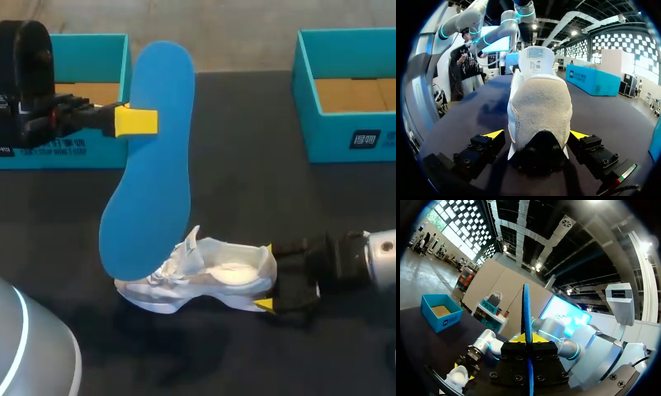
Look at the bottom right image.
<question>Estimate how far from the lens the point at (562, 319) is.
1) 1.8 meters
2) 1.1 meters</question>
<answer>1</answer>
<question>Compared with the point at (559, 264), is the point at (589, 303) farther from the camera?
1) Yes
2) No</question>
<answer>1</answer>
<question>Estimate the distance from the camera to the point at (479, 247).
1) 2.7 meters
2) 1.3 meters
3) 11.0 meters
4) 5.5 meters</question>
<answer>4</answer>
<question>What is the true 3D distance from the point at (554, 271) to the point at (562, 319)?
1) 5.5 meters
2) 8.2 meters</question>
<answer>1</answer>
